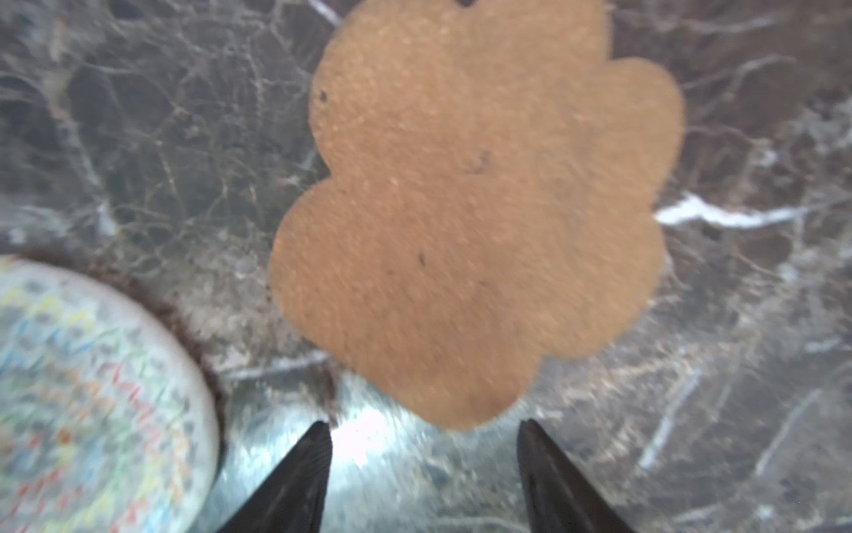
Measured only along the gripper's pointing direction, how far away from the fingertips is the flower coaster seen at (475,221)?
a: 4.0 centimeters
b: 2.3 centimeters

b

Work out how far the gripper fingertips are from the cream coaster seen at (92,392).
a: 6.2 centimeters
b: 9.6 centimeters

b

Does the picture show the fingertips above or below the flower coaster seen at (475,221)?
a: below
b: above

a

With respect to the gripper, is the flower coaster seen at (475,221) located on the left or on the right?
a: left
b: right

b

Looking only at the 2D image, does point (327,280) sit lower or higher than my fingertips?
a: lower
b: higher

b

